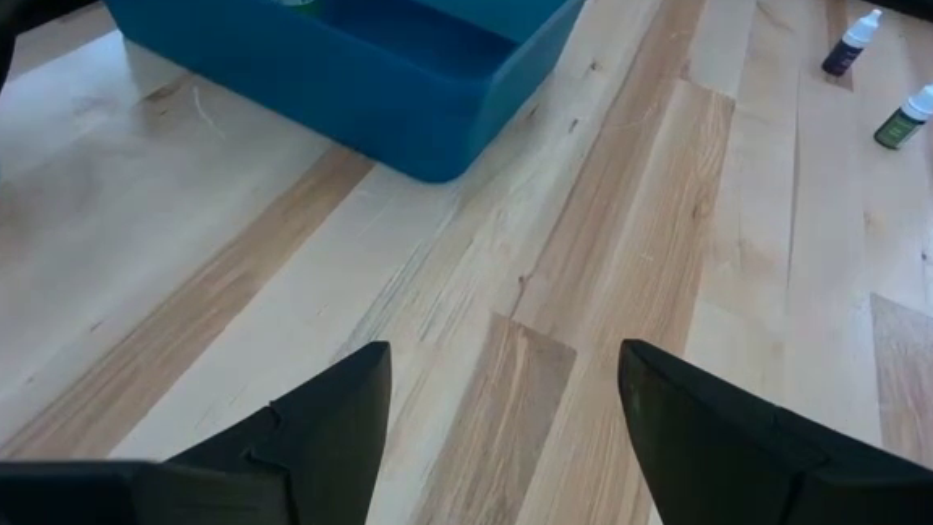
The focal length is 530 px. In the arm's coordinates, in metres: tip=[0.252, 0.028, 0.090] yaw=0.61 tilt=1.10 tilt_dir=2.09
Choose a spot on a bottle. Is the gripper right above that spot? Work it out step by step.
Bottle: at (899, 127)
Where the gripper would land: (442, 515)
Offset right in the picture ≈ 0.305 m
Offset up in the picture ≈ 0.258 m
Picture right, in the arm's axes = (cos(yaw), sin(yaw)) = (cos(0.61), sin(0.61)) = (0.820, 0.573)
Picture up, in the arm's axes = (-sin(yaw), cos(yaw)) = (-0.573, 0.820)
Move = offset right × picture right + offset up × picture up = 0.305 × (0.820, 0.573) + 0.258 × (-0.573, 0.820) = (0.102, 0.386) m
Target = tip + move = (0.252, 0.028) + (0.102, 0.386) = (0.354, 0.414) m
Distance to move = √(0.102² + 0.386²) = 0.399 m
Lined up (within 0.02 m)? 0.399 ≥ 0.02, so no
